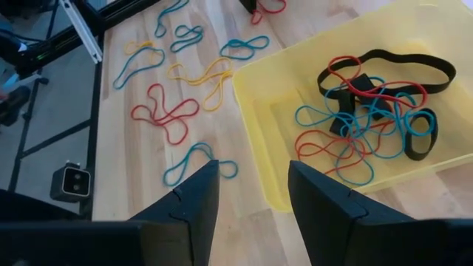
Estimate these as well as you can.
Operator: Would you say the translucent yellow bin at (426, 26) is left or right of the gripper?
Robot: My answer: right.
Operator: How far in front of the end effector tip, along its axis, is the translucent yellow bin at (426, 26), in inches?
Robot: Around 8.9 inches to go.
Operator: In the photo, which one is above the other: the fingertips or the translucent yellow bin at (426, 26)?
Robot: The translucent yellow bin at (426, 26) appears above the fingertips in the photo.
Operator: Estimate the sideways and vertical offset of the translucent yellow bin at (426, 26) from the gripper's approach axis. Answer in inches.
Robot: The gripper should go 8.8 inches to the right and 2.9 inches up.
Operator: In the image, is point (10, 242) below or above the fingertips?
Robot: Point (10, 242) appears below the fingertips in the image.
